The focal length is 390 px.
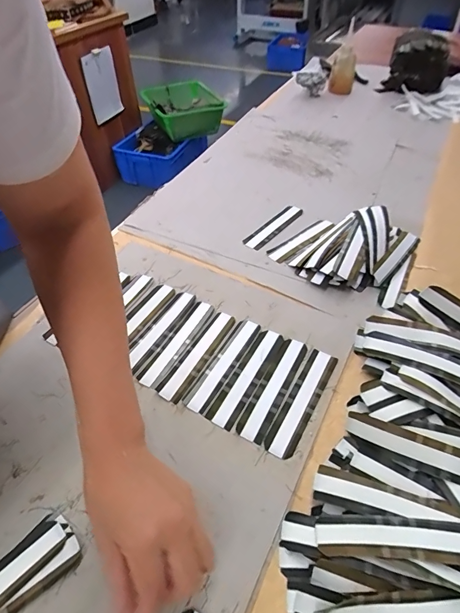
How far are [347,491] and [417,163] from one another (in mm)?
687

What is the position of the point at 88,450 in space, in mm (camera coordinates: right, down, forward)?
(-109, 111, 298)

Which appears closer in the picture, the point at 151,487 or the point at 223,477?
the point at 151,487

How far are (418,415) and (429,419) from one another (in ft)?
0.036

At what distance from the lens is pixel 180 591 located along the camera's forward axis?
0.898ft

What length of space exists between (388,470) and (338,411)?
0.252ft

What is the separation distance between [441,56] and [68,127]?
1130mm

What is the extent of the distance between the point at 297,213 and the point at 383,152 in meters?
0.342

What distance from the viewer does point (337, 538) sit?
0.322m

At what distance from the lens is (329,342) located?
18.71 inches

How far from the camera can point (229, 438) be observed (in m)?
0.400

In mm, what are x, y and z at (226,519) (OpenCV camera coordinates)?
(-3, 192, 347)

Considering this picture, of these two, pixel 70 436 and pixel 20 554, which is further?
pixel 70 436

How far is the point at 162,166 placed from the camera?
198.6cm

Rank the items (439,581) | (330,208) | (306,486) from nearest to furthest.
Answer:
(439,581), (306,486), (330,208)

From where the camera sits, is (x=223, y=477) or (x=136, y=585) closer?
(x=136, y=585)

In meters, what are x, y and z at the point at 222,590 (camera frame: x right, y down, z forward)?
(-0.006, 0.230, 0.311)

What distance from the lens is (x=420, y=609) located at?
0.286 m

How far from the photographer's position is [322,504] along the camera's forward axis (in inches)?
13.85

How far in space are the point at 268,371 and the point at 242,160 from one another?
51.4cm

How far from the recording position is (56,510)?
1.157 feet

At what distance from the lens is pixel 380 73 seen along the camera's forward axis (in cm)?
112.2

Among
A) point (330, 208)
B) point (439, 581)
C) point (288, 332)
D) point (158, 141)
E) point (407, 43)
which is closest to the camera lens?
point (439, 581)
